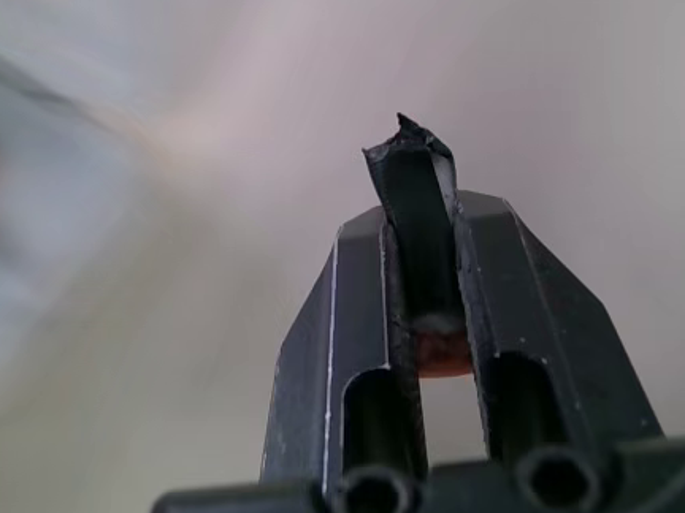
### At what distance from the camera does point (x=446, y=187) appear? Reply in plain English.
The estimated depth of point (x=446, y=187) from the camera is 8.7 centimetres.

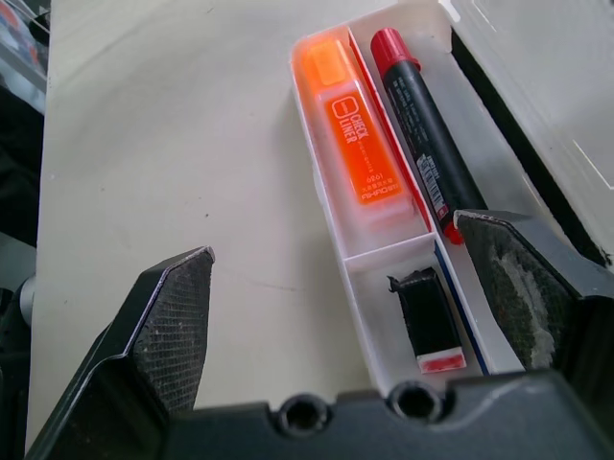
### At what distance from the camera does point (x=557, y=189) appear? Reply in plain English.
The estimated depth of point (x=557, y=189) from the camera is 14.9 centimetres.

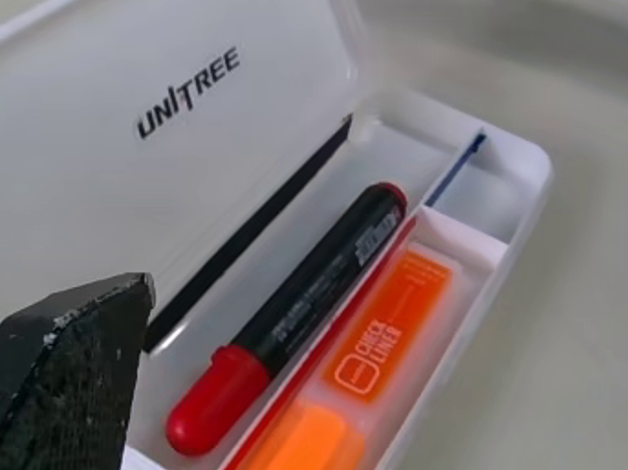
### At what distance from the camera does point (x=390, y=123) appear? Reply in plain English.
The estimated depth of point (x=390, y=123) from the camera is 32.2 centimetres.

